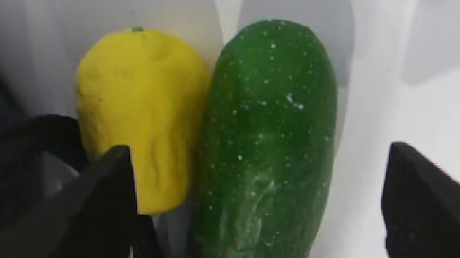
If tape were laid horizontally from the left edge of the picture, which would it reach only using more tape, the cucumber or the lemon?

the cucumber

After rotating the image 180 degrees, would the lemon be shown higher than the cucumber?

no

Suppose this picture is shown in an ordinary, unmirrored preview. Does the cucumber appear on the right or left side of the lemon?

right

